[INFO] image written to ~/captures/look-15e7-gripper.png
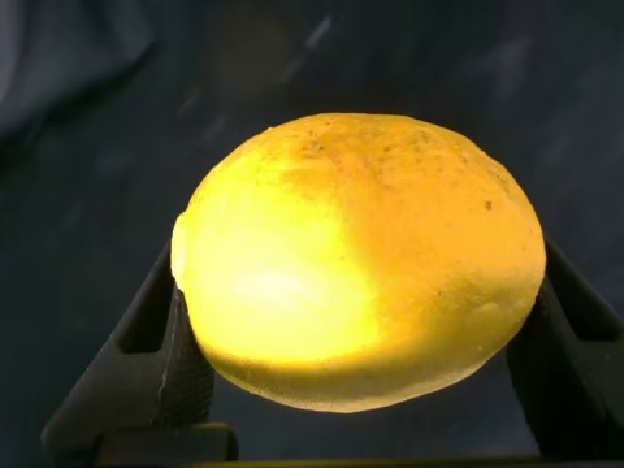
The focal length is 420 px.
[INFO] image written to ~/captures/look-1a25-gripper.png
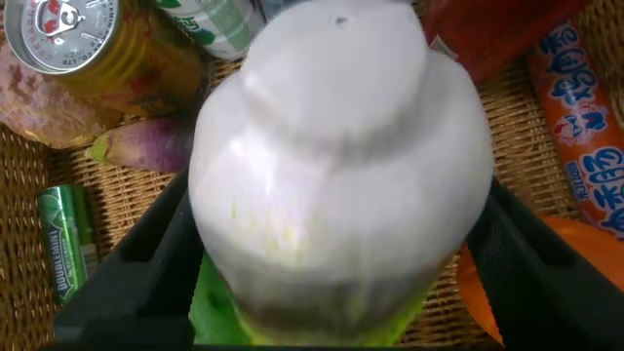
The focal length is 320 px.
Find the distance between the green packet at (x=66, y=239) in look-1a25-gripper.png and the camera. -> The camera is 8.6 inches from the green packet at (x=66, y=239) in look-1a25-gripper.png.
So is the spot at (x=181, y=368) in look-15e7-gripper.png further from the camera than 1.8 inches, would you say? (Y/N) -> Y
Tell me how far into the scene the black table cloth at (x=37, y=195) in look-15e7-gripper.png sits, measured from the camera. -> That's 6.2 inches.
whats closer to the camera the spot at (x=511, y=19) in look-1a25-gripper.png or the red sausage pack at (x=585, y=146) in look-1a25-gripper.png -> Going with the spot at (x=511, y=19) in look-1a25-gripper.png.
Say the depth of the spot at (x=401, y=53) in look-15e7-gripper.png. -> Estimated at 6.3 inches.
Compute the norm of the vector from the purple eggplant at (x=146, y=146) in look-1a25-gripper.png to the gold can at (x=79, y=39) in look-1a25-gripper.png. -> I get 2.9 inches.
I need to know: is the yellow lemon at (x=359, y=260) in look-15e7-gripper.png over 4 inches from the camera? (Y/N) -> N
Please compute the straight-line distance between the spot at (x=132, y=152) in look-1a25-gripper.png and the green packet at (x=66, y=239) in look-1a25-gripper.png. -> Roughly 3.2 inches.
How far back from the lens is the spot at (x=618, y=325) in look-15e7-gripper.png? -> About 3.0 inches from the camera.
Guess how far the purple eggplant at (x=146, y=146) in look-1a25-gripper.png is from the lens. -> The camera is 8.1 inches from the purple eggplant at (x=146, y=146) in look-1a25-gripper.png.
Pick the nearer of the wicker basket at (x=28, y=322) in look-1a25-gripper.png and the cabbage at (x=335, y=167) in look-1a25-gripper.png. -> The cabbage.
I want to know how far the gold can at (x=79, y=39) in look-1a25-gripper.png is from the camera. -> I'd estimate 5.9 inches.
